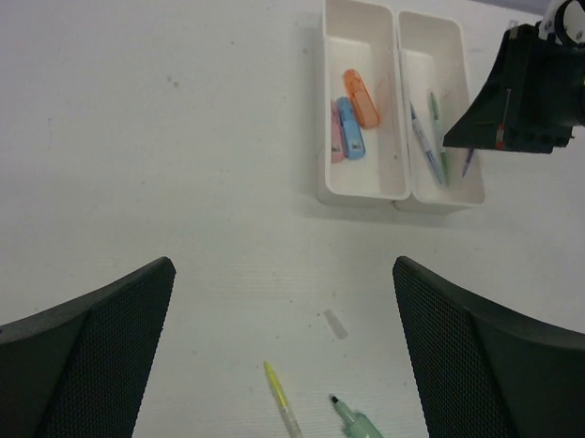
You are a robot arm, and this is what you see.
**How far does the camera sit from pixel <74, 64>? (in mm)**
approx. 430 mm

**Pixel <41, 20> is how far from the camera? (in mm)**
approx. 438 mm

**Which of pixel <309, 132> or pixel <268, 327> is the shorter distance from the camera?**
pixel <268, 327>

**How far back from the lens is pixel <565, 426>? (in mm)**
approx. 59 mm

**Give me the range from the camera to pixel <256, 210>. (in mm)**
approx. 421 mm

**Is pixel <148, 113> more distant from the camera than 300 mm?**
yes

